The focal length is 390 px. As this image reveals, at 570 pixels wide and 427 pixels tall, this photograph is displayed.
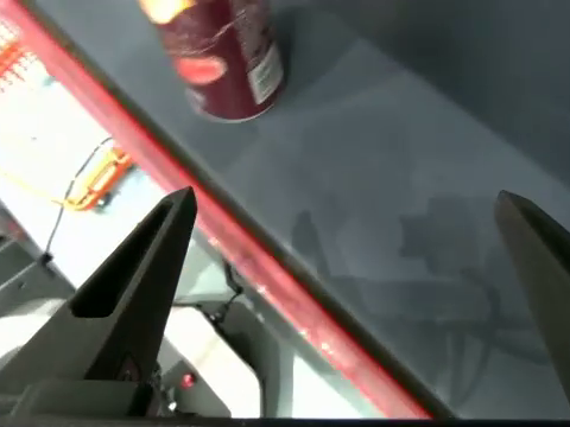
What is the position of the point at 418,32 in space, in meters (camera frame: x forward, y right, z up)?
(0.271, 0.097, 0.131)

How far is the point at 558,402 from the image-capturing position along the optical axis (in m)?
0.190

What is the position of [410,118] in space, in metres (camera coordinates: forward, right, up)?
(0.252, 0.084, 0.064)

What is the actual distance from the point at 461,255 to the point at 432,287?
26mm

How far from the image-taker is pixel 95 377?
0.232 ft

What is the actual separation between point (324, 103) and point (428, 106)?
0.070 meters

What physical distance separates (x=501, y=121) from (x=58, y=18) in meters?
0.341

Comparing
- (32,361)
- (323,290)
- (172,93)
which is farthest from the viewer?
(172,93)

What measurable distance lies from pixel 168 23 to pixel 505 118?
210 millimetres

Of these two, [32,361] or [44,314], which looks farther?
[44,314]

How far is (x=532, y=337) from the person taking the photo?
0.202 meters

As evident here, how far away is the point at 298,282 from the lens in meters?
0.233

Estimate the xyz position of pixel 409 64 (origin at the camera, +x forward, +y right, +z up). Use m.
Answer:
(0.264, 0.088, 0.105)

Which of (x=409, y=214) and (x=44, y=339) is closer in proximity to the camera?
(x=44, y=339)

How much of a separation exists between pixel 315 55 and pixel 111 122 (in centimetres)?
15.7

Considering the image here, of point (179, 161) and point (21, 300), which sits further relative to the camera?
point (21, 300)

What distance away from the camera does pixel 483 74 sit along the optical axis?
254 mm

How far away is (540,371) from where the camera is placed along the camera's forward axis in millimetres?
197

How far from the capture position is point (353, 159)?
24.9cm

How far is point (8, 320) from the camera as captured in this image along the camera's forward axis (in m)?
0.396

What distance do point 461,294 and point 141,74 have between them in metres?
0.265

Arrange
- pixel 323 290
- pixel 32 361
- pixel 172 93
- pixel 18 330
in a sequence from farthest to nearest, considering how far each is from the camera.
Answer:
pixel 18 330 → pixel 172 93 → pixel 323 290 → pixel 32 361

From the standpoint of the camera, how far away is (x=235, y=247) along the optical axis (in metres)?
0.255
